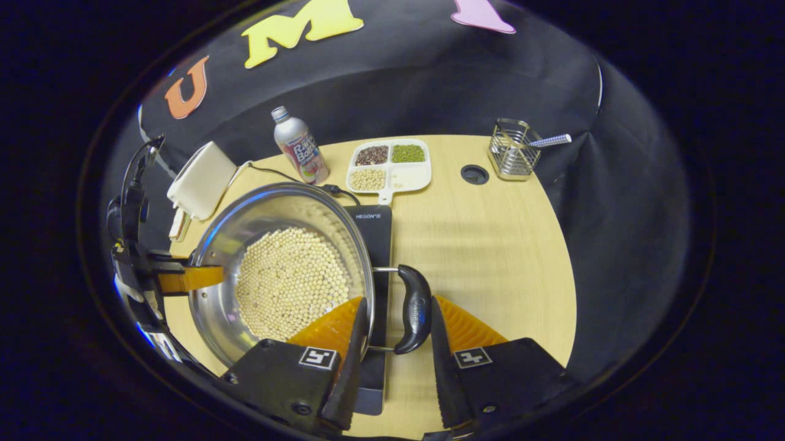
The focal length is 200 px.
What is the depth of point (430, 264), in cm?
25.9
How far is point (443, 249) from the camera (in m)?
0.268
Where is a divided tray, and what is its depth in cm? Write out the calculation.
Location: (387, 166)
Edges: (346, 176), (431, 167)
Size in the image = sqrt((431 - 346)^2 + (176 - 167)^2) = 85 px
Real size ≈ 16.1 cm
Distance = focal length * real size / size in the image = 200 * 16.1 / 85 = 37.9 cm
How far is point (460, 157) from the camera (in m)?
0.363
